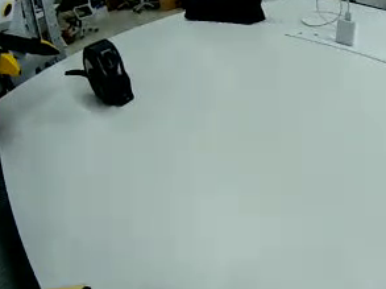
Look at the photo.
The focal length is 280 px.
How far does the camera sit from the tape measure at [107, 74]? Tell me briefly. Depth: 37.2 cm.
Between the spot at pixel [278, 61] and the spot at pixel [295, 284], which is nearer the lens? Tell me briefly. The spot at pixel [295, 284].
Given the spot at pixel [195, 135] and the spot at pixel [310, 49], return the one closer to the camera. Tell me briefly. The spot at pixel [195, 135] is nearer.
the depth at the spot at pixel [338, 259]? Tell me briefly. Looks like 16.6 cm.
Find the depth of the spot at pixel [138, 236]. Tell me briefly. Looks like 21.5 cm.
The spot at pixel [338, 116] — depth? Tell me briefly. That's 29.5 cm.
